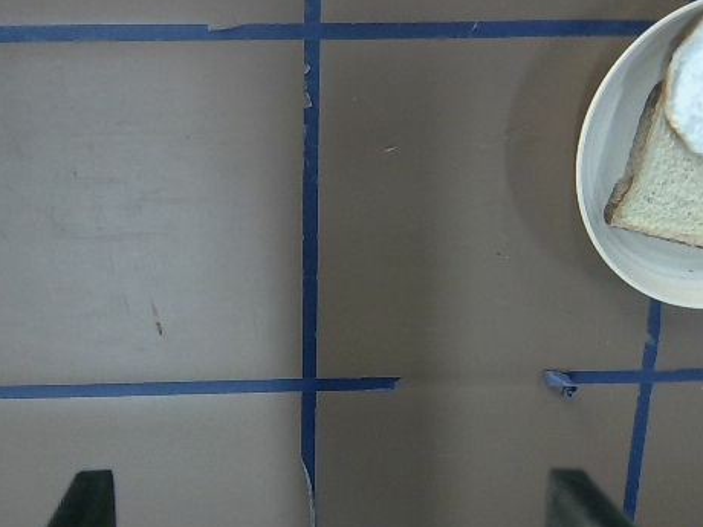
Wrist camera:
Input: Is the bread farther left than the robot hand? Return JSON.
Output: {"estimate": false}
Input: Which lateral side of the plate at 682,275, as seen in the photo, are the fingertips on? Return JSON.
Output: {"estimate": "left"}
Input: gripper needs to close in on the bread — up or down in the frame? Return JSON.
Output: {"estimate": "up"}
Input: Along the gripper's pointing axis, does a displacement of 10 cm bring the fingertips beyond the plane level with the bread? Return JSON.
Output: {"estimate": false}
